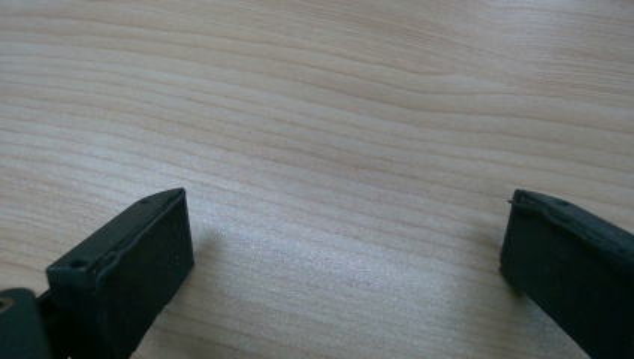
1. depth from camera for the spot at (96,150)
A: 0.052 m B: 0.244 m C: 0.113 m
C
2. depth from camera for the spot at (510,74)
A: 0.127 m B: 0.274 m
A
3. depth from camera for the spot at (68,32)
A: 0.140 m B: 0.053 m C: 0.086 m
A
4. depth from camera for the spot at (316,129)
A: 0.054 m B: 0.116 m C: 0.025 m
B
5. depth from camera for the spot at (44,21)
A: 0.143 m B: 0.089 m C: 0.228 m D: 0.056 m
A
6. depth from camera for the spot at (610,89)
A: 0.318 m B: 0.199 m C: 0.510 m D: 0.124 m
D
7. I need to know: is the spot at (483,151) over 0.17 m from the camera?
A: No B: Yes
A
